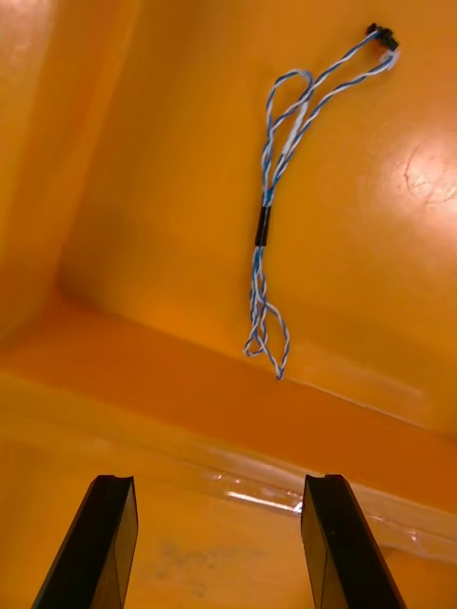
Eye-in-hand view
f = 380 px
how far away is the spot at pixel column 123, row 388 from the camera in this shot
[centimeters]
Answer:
15.8 centimeters
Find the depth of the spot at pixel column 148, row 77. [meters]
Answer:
0.159 meters
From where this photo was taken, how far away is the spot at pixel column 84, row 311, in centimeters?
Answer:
19.4 centimeters
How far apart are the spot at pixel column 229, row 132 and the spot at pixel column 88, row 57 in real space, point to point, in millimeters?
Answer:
64 millimeters
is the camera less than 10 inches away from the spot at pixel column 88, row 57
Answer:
yes
